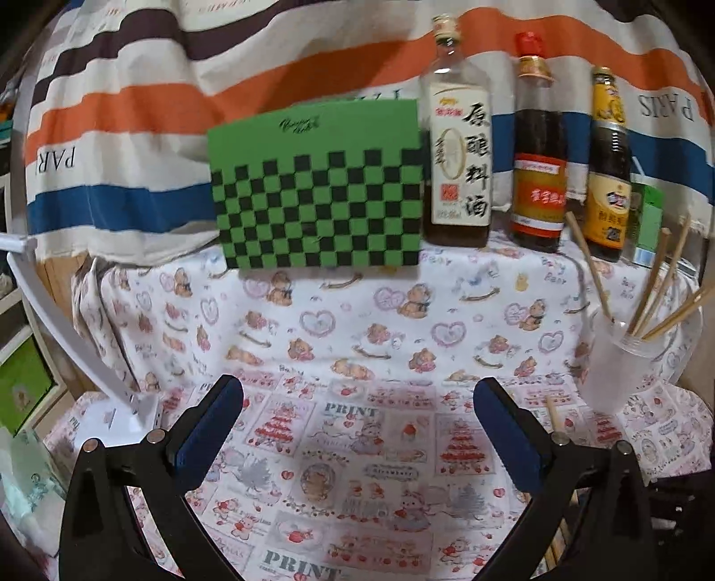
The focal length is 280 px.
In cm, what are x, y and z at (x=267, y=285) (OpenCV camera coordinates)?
(-8.7, -1.3, 26.3)

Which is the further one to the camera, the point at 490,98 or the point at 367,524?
the point at 490,98

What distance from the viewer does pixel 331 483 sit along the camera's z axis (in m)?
0.185

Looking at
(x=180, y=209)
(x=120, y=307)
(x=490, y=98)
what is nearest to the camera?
(x=490, y=98)

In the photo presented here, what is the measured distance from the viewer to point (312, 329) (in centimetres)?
27.7

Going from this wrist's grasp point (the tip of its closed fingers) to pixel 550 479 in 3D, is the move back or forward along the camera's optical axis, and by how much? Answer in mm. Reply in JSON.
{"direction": "back", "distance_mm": 84}

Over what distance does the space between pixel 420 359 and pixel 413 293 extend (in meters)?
0.079

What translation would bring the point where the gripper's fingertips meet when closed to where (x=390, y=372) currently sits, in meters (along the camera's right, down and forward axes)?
(0.039, 0.048, 0.166)

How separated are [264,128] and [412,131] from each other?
0.363 feet

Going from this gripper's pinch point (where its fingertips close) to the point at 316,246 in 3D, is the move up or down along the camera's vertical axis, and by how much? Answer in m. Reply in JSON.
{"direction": "up", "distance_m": 0.076}

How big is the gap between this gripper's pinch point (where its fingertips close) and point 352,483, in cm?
12.6

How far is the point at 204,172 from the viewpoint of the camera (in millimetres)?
261

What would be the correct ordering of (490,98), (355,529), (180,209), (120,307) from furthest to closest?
(120,307) > (180,209) > (490,98) > (355,529)

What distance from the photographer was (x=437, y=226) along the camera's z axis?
0.253 meters

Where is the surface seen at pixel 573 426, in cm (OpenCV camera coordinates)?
(22.6, 13.3, 19.6)

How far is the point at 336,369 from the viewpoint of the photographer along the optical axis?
0.301m

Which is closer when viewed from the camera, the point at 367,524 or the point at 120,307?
the point at 367,524

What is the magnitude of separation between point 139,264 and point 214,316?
13.1 centimetres

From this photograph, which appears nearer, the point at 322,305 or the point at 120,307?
the point at 322,305

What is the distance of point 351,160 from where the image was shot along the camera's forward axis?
7.15 inches

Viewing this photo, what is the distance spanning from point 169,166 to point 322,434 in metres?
0.335

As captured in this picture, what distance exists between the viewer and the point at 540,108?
0.181 meters

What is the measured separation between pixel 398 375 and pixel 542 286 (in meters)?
0.183

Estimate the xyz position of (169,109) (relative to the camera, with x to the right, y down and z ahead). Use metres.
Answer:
(-0.210, -0.213, 0.199)

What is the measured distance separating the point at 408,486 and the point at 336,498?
58 mm

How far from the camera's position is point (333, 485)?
18.3cm

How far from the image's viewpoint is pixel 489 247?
25.0 centimetres
